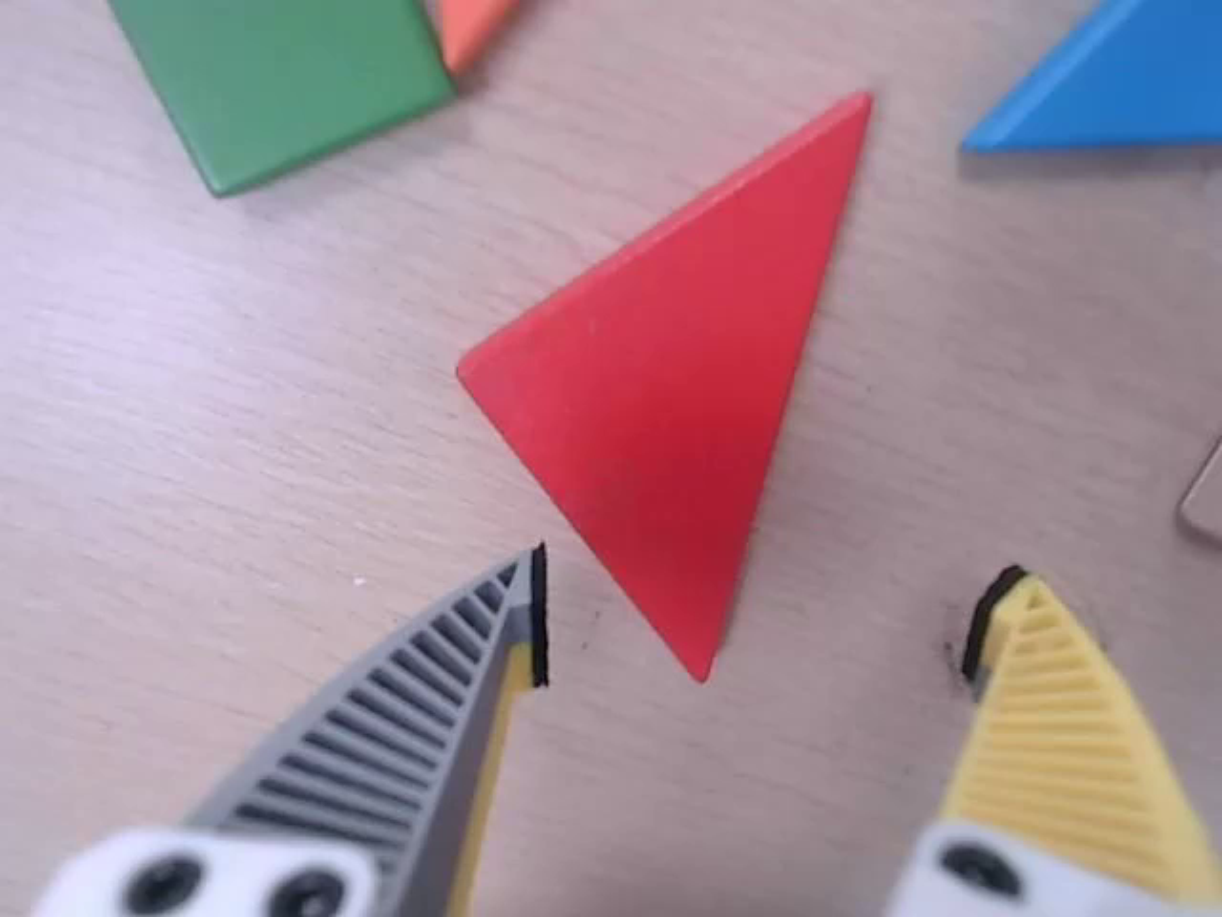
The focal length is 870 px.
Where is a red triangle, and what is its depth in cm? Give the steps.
Pixel: (638, 390)
Opposite edges: (525, 313), (790, 388)
Size in the image = sqrt((790 - 525)^2 + (388 - 313)^2) = 275 px
True size: about 4.1 cm
Distance = focal length * true size / size in the image = 870 * 4.1 / 275 = 13.0 cm
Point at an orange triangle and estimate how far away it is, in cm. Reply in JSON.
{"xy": [461, 48], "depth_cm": 11.2}
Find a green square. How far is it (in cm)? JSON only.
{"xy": [270, 85], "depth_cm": 11.1}
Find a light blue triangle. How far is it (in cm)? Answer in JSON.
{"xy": [1135, 75], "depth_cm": 11.5}
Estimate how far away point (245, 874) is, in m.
0.07
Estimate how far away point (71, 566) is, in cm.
14.4
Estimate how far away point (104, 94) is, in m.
0.12
